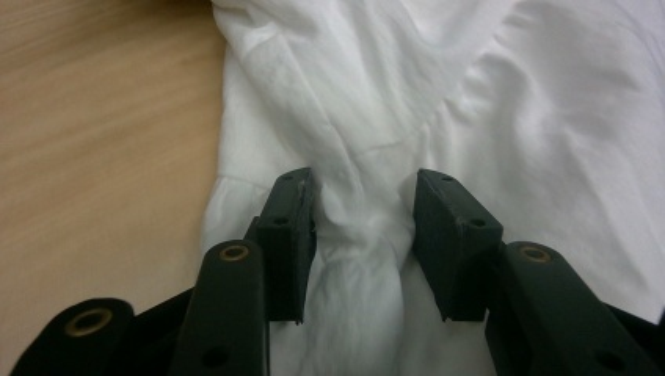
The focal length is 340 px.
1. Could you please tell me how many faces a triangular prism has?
A triangular prism has five faces.
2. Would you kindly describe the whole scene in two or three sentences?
The view looks past two black gripper fingers, one on each side of a raised fold of white fabric. The fabric is wrinkled, has visible seams, and fills much of the view. A light brown surface with a wood grain can be seen on the left.
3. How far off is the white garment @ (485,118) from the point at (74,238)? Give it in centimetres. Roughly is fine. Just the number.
15
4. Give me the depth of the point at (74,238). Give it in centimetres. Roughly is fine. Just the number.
11
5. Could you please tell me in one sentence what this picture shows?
A dark two-fingered gripper is positioned around a bunched-up part of a white cloth item lying on a light wooden surface.
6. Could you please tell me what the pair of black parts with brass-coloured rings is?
The fingers of a gripper
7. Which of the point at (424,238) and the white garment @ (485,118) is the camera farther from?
white garment @ (485,118)
